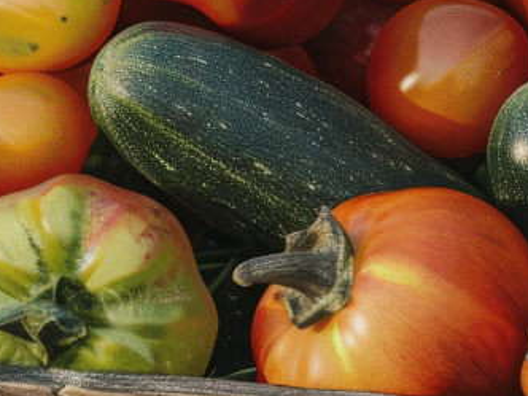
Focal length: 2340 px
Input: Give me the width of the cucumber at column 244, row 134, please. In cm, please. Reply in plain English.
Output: 5.8 cm or so.
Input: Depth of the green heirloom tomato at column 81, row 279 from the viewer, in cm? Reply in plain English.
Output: It's about 75.0 cm away.
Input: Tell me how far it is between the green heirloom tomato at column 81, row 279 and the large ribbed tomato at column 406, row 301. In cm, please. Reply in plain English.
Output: Looks like 10.6 cm.
